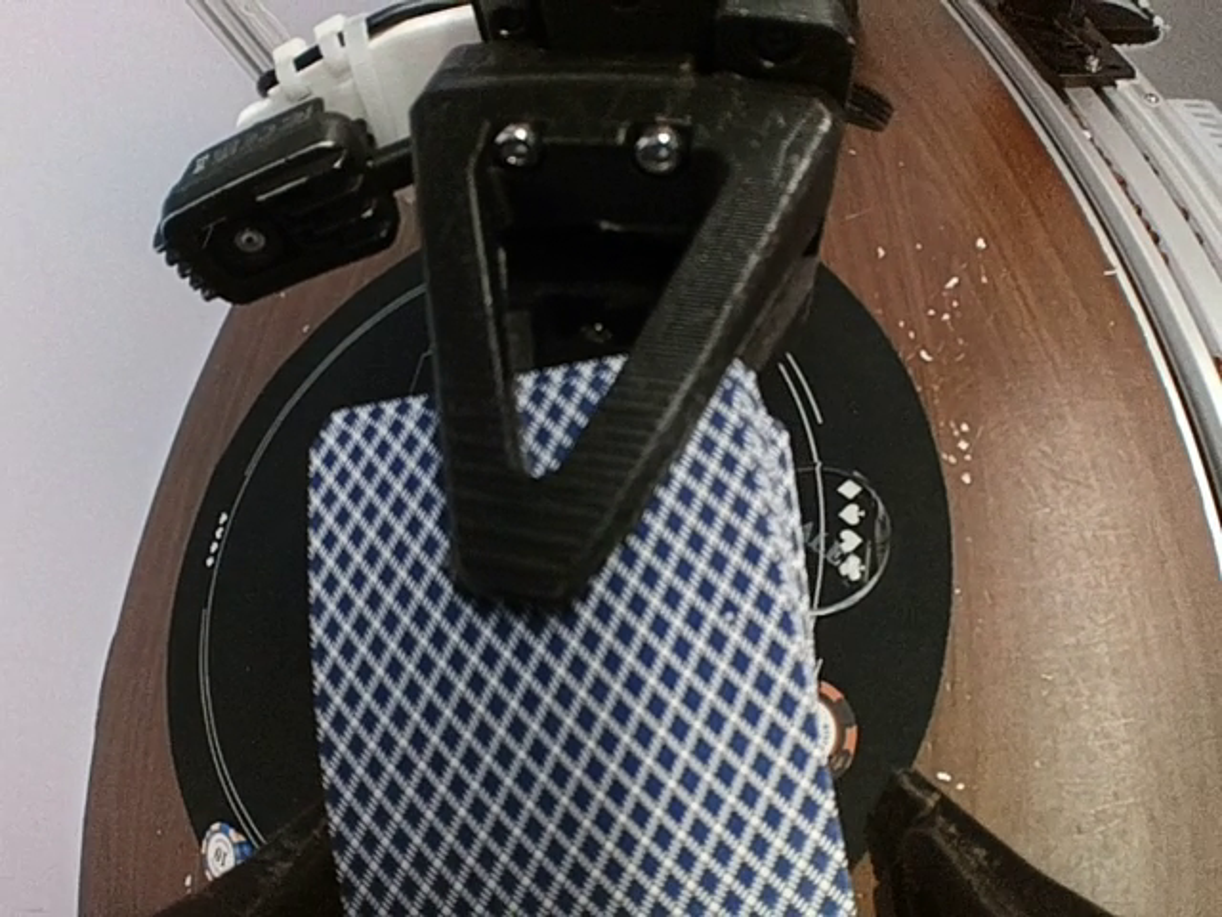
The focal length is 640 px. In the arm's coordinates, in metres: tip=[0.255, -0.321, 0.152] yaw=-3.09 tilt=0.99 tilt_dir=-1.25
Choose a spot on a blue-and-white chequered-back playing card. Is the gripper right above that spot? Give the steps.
Blue-and-white chequered-back playing card: pixel (608, 755)
Spot straight below the gripper: (635, 810)
Error right in the image ≈ 0.008 m, ignoring height (the point only appears left of the landing spot because of the viewpoint)
Error up in the image ≈ 0.007 m
Image right, in the arm's axes = (cos(yaw), sin(yaw)) = (cos(-3.09), sin(-3.09)) = (-0.999, -0.052)
Image up, in the arm's axes = (-sin(yaw), cos(yaw)) = (0.052, -0.999)
Move = error right × image right + error up × image up = 0.008 × (-0.999, -0.052) + 0.007 × (0.052, -0.999) = (-0.008, -0.007) m
Target = tip + move = (0.255, -0.321) + (-0.008, -0.007) = (0.247, -0.328) m
Length of the move = √((-0.008)² + (-0.007)²) = 0.011 m
Lined up (within 0.02 m)? 0.011 < 0.02, so yes
